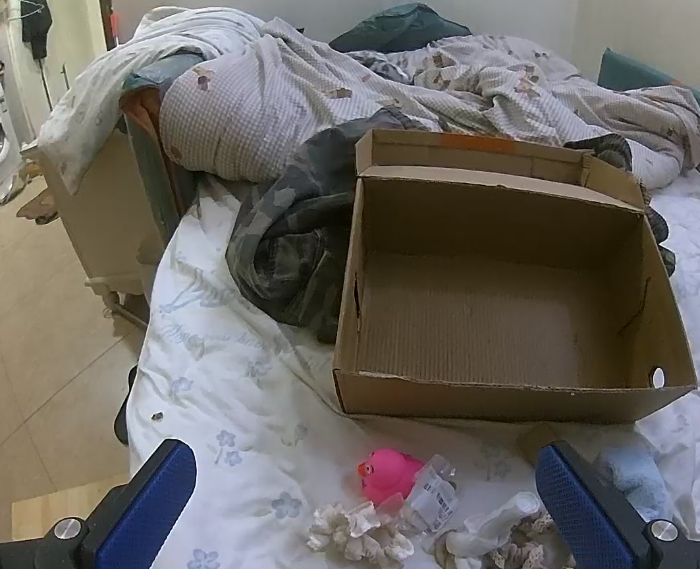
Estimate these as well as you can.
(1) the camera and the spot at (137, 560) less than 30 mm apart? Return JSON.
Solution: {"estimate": false}
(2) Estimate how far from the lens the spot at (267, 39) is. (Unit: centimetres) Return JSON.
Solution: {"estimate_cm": 78.1}
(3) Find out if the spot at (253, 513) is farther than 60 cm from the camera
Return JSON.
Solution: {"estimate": false}
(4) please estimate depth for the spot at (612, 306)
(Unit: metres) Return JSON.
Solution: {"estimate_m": 0.371}
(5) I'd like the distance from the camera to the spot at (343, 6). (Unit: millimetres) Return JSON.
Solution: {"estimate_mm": 1409}
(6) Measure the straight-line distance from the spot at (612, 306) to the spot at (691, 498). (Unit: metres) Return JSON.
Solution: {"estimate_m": 0.221}
